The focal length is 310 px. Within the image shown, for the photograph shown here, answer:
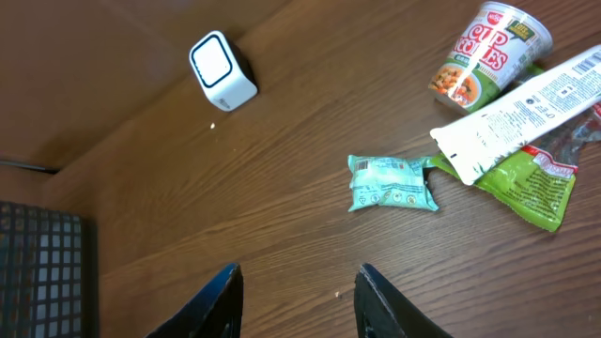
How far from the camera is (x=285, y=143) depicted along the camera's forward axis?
0.542 meters

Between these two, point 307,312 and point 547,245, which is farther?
point 307,312

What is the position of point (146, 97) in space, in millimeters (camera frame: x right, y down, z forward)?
(-385, -180, 773)

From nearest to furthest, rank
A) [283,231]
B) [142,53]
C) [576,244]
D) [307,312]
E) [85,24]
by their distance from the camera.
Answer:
[576,244], [307,312], [283,231], [85,24], [142,53]

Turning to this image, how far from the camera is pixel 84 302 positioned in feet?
2.236

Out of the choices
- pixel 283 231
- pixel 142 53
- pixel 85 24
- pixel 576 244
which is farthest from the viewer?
pixel 142 53

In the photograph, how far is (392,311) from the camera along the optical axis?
6.3 cm

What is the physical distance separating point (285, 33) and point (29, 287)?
71.5 centimetres

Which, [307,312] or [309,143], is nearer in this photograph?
[307,312]

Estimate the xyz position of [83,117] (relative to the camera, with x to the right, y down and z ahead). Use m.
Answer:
(-0.561, -0.131, 0.789)

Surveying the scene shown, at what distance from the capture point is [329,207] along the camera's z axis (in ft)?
1.563

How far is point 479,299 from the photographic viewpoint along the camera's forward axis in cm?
35.6

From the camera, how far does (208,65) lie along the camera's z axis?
573 mm

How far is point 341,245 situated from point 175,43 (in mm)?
536

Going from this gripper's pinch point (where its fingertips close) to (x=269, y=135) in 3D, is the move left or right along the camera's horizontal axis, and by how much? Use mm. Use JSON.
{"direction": "left", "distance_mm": 53}

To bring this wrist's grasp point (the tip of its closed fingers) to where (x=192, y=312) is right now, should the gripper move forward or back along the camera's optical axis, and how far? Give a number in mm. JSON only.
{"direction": "back", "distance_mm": 31}

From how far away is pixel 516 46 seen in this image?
32.1 cm

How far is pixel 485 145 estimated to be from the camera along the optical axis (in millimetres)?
334

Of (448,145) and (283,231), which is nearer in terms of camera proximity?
(448,145)

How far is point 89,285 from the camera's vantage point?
2.316ft

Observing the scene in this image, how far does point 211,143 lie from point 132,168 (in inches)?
10.57

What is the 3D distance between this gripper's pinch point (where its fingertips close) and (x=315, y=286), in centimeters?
39.4

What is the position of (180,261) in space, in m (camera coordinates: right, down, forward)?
(-0.235, 0.188, 0.609)

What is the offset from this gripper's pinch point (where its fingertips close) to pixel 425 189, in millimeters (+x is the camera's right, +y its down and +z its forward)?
(162, -8, 290)

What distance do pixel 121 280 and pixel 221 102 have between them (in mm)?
469

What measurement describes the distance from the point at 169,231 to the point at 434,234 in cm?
51.7

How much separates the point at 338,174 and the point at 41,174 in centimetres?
106.1
